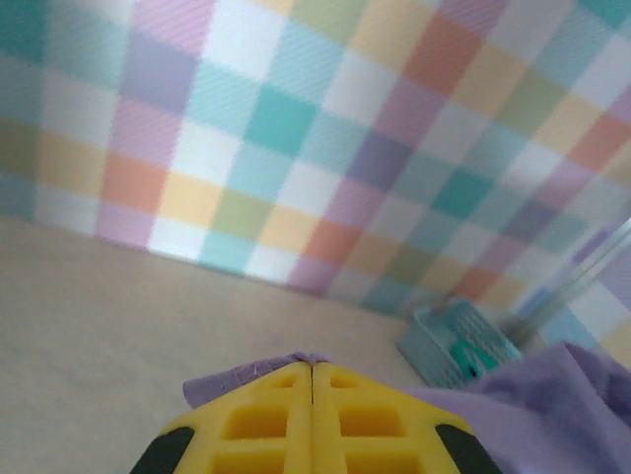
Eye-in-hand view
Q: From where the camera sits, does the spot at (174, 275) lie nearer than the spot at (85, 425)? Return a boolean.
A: false
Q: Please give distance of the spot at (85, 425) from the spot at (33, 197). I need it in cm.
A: 36.0 centimeters
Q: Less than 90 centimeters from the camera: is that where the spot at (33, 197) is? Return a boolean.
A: true
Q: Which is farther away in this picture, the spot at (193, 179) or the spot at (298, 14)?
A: the spot at (193, 179)
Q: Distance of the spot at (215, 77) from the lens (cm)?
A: 51.7 centimeters
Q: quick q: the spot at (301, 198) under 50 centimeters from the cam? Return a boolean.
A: false
